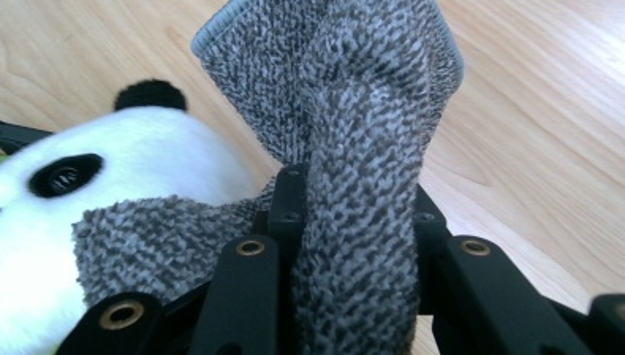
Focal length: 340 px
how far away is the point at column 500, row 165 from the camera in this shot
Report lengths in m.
0.204 m

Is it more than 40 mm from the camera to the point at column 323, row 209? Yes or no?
Yes

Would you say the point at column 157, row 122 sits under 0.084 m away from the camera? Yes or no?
No

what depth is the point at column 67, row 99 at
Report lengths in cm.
24.9 cm

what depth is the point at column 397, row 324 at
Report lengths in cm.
6.7 cm

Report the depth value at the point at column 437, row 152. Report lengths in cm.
21.0 cm

